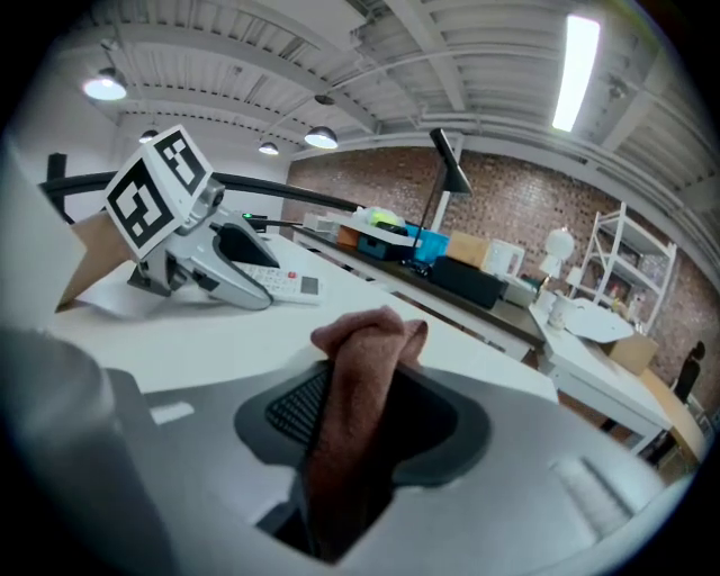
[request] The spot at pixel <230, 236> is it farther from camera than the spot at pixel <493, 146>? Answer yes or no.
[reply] No.
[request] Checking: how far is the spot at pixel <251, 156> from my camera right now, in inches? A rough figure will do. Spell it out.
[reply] One hundred fifty-one inches.
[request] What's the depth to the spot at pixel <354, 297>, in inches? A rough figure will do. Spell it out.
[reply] Eleven inches.
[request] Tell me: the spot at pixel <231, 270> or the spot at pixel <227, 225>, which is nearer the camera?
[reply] The spot at pixel <231, 270>.
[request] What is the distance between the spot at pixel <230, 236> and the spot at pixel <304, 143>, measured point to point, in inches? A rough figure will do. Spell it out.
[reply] Two hundred forty-one inches.
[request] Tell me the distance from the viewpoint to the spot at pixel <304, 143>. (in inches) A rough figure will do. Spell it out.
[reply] One hundred sixty-nine inches.
